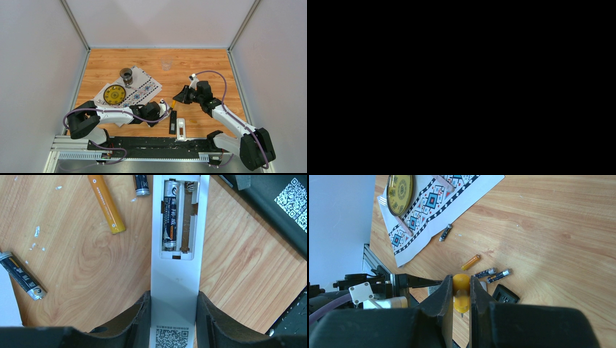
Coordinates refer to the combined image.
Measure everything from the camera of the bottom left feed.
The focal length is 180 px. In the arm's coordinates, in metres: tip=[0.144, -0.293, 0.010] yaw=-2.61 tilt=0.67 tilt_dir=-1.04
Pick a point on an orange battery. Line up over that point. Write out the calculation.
Orange battery: at (106, 203)
Spot straight below the gripper: (174, 294)
Offset right in the image ≈ -0.050 m
Offset up in the image ≈ 0.071 m
Image right, in the arm's axes = (cos(yaw), sin(yaw)) = (cos(-2.61), sin(-2.61)) = (-0.862, -0.507)
Image up, in the arm's axes = (-sin(yaw), cos(yaw)) = (0.507, -0.862)
Move = offset right × image right + offset up × image up = -0.050 × (-0.862, -0.507) + 0.071 × (0.507, -0.862) = (0.079, -0.036) m
Target = tip + move = (0.144, -0.293) + (0.079, -0.036) = (0.223, -0.329) m
Length of the move = √(0.079² + (-0.036)²) = 0.087 m
Lined up already (within 0.02 m)? 0.087 ≥ 0.02, so no
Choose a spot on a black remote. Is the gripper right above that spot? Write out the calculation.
Black remote: at (299, 214)
Spot straight below the gripper: (174, 294)
Offset right in the image ≈ 0.087 m
Offset up in the image ≈ 0.066 m
Image right, in the arm's axes = (cos(yaw), sin(yaw)) = (cos(-2.61), sin(-2.61)) = (-0.862, -0.507)
Image up, in the arm's axes = (-sin(yaw), cos(yaw)) = (0.507, -0.862)
Move = offset right × image right + offset up × image up = 0.087 × (-0.862, -0.507) + 0.066 × (0.507, -0.862) = (-0.042, -0.101) m
Target = tip + move = (0.144, -0.293) + (-0.042, -0.101) = (0.102, -0.394) m
Length of the move = √((-0.042)² + (-0.101)²) = 0.109 m
Lined up (within 0.02 m)? 0.109 ≥ 0.02, so no
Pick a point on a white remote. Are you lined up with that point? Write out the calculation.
White remote: at (175, 272)
Spot straight below the gripper: (174, 294)
Offset right in the image ≈ 0.000 m
Offset up in the image ≈ 0.024 m
Image right, in the arm's axes = (cos(yaw), sin(yaw)) = (cos(-2.61), sin(-2.61)) = (-0.862, -0.507)
Image up, in the arm's axes = (-sin(yaw), cos(yaw)) = (0.507, -0.862)
Move = offset right × image right + offset up × image up = 0.000 × (-0.862, -0.507) + 0.024 × (0.507, -0.862) = (0.012, -0.021) m
Target = tip + move = (0.144, -0.293) + (0.012, -0.021) = (0.156, -0.314) m
Length of the move = √(0.012² + (-0.021)²) = 0.024 m
Lined up (within 0.02 m)? 0.024 ≥ 0.02, so no
